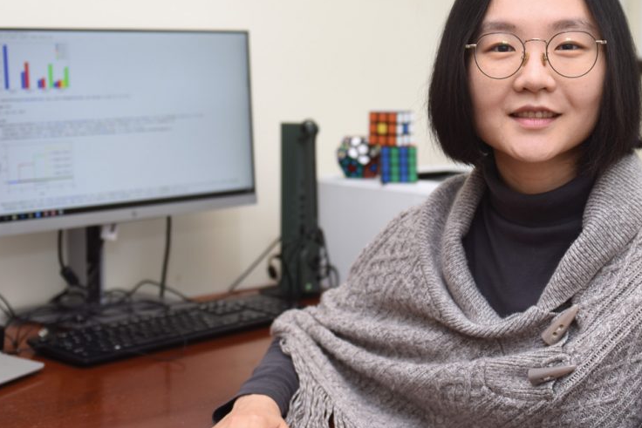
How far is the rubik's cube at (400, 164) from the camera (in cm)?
191.4
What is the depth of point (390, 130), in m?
1.961
